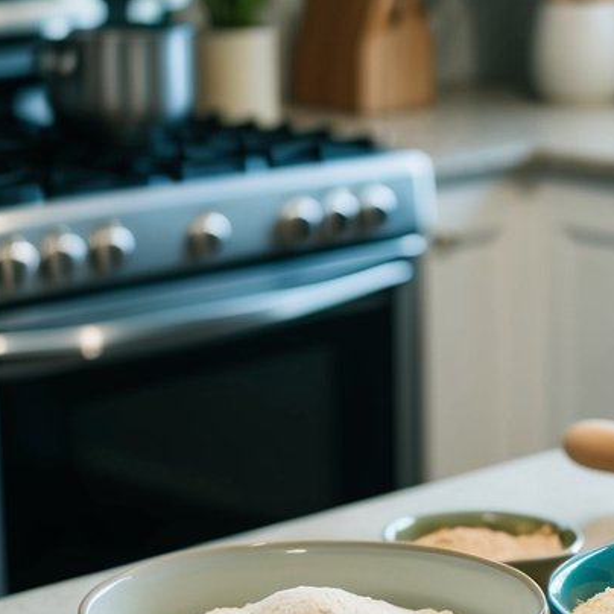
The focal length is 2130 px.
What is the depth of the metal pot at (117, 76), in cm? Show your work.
Opposite edges: (43, 76), (195, 76)
Real span: about 20.6 cm
Span in the image = 195 - 43 = 152 px
Depth = focal length * real span / span in the image = 2130 * 20.6 / 152 = 288.7 cm
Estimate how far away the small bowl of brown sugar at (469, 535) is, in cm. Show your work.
Opposite edges: (385, 530), (580, 546)
Real span: about 12.2 cm
Span in the image = sqrt((580 - 385)^2 + (546 - 530)^2) = 196 px
Depth = focal length * real span / span in the image = 2130 * 12.2 / 196 = 132.6 cm
